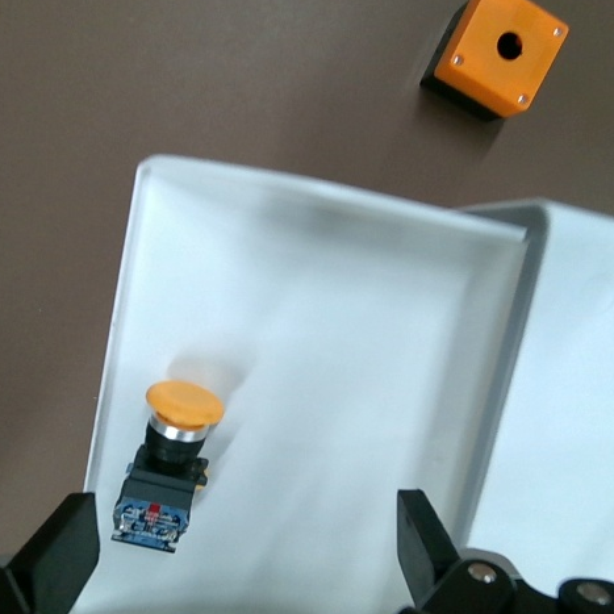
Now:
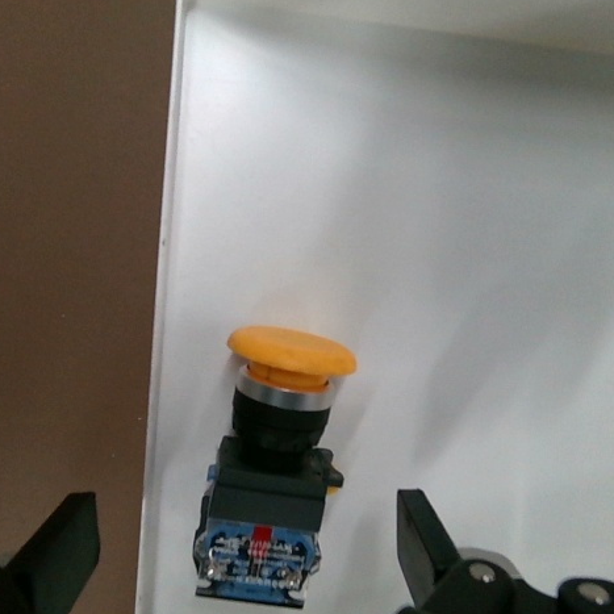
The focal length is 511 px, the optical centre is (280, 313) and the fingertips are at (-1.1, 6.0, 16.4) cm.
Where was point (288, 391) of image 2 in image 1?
[177, 429]
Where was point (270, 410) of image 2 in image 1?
[164, 439]
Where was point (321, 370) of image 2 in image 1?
[196, 421]
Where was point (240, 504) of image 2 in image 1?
[143, 490]
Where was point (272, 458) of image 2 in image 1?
[164, 465]
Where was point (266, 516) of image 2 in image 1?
[157, 498]
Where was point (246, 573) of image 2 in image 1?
[142, 530]
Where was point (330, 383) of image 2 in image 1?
[205, 425]
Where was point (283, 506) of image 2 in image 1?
[168, 494]
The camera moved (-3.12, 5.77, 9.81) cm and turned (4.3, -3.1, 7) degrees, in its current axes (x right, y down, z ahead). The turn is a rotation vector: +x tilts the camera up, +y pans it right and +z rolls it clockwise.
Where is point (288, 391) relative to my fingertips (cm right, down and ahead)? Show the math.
Match in image 1: (177, 429)
Lens distortion: small
Corrected for the turn = (177, 429) rotated by (-4.3, 3.1, -7) degrees = (221, 479)
Shift in y = 479 - 391 = 88 px
Pixels from centre = 479 - 313 = 166 px
Depth = (focal length * move down - pixels from centre * move ahead) / shift = (511 * 5.77 - 166 * 9.81) / 88 = (2948.47 - 1628.46) / 88 = 1320.01 / 88 = 15.0 cm
Right of the camera = (x - centre x) * depth / focal length = (288 - 280) * 15.0 / 511 = 0.2 cm
Down from the camera = (y - centre y) * depth / focal length = (391 - 313) * 15.0 / 511 = 2.3 cm
From the fingertips = (right, down, depth) - fingertips = (0.2, 2.3, 15.0) - (-1.1, 6.0, 16.4) = (1.3, -3.7, -1.4) cm
Between the fingers? no
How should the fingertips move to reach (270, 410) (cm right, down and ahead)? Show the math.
Match in image 1: (164, 439)
Lens distortion: small
Corrected for the turn = (164, 439) rotated by (-4.3, 3.1, -7) degrees = (209, 491)
Shift in y = 491 - 410 = 81 px
Pixels from centre = 491 - 313 = 178 px
Depth = (focal length * move down - pixels from centre * move ahead) / shift = (511 * 5.77 - 178 * 9.81) / 81 = (2948.47 - 1746.18) / 81 = 1202.29 / 81 = 14.8 cm
Right of the camera = (x - centre x) * depth / focal length = (270 - 280) * 14.8 / 511 = -0.3 cm
Down from the camera = (y - centre y) * depth / focal length = (410 - 313) * 14.8 / 511 = 2.8 cm
From the fingertips = (right, down, depth) - fingertips = (-0.3, 2.8, 14.8) - (-1.1, 6.0, 16.4) = (0.8, -3.2, -1.6) cm
Between the fingers? no
